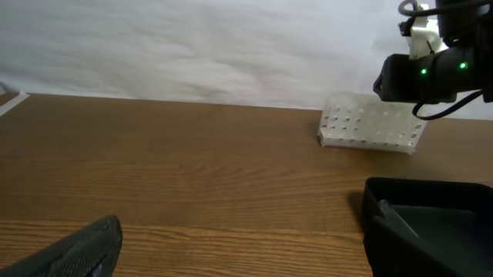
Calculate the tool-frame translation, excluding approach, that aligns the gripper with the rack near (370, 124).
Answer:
0.226 m right and 0.104 m down
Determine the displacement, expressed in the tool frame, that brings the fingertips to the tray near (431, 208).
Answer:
0.264 m right, 0.169 m down and 0.207 m forward
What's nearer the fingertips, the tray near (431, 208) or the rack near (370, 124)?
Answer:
Nearer: the tray
